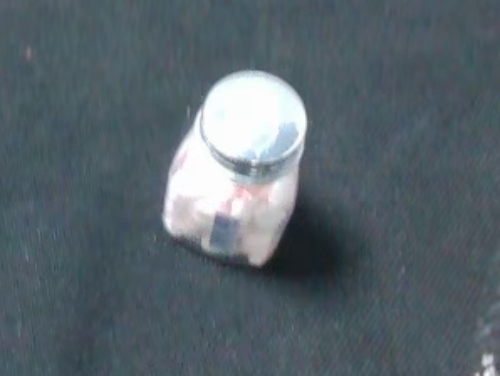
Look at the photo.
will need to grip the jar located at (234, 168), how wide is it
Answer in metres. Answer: Approximately 0.039m.
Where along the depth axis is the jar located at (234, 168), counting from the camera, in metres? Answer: Approximately 0.301m.
